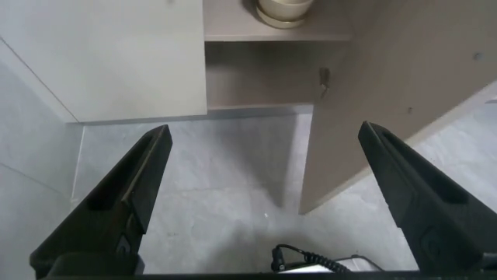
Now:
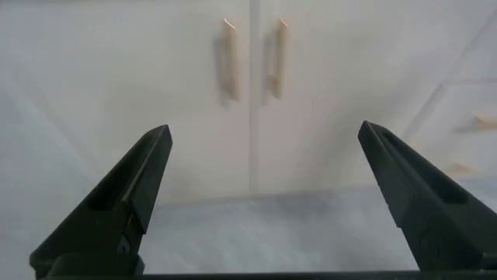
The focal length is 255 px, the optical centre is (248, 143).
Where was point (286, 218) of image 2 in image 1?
[240, 139]
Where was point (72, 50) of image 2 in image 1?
out of view
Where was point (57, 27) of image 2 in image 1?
out of view
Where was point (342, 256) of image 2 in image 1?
[290, 172]
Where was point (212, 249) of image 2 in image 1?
[167, 166]
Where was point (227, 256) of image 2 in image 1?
[182, 172]
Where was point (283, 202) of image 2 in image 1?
[239, 124]
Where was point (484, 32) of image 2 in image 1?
out of view
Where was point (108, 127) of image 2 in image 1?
[32, 15]
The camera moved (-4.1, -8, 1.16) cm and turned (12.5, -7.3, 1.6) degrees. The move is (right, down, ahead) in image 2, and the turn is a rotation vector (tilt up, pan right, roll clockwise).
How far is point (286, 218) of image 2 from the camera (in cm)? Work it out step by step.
In image 1: (240, 139)
Lens distortion: small
With the camera's turn undone = (240, 139) rotated by (-12.5, 7.3, -1.6) degrees = (274, 195)
Disparity in y = 195 - 218 = -23 px
Pixels from centre = 195 - 143 = 52 px
Depth = (focal length × move down - pixels from centre × move ahead) / disparity = (255 × (-8) - 52 × 1.16) / (-23) = (-2040 - 60.32) / (-23) = -2100.32 / (-23) = 91.3 cm
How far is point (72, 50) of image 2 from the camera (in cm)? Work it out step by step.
In image 1: out of view, so can't triangulate
Depth ≈ 39.3 cm
